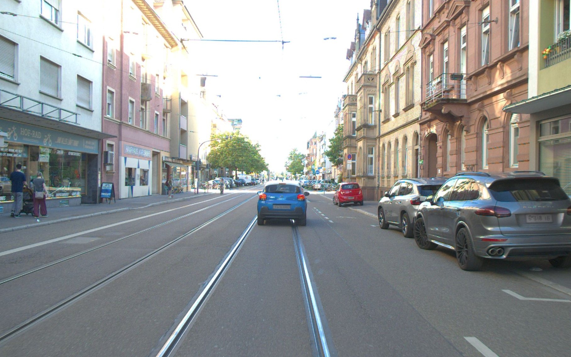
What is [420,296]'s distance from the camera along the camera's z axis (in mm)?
6786

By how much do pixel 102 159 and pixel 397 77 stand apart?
18828 mm

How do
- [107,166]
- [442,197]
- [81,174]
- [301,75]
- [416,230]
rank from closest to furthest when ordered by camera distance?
[442,197] < [416,230] < [81,174] < [107,166] < [301,75]

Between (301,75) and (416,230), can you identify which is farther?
(301,75)

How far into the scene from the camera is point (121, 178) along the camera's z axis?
3415cm

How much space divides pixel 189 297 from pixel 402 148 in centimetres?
2542

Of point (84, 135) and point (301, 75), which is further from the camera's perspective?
point (301, 75)

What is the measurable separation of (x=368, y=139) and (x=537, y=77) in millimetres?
24719

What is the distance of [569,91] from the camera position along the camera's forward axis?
10958 millimetres

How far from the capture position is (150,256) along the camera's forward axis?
10191mm

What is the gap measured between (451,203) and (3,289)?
7.82 metres

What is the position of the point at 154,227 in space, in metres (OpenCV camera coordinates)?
(-4.15, 1.50, 16.21)

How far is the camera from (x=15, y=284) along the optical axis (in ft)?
24.5

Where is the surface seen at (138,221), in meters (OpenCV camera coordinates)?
(-5.33, 1.49, 18.58)

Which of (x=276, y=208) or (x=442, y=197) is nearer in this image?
(x=442, y=197)

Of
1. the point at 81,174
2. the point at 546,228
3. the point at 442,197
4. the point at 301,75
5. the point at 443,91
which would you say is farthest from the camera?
the point at 301,75

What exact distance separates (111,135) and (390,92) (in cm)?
1858

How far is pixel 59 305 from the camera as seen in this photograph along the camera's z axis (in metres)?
6.24

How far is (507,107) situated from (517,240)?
22.6 feet

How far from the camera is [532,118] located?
1432 centimetres

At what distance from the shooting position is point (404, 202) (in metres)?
14.5

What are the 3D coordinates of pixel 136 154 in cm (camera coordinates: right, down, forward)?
(-1084, -164, 3733)

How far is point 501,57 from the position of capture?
1611 centimetres
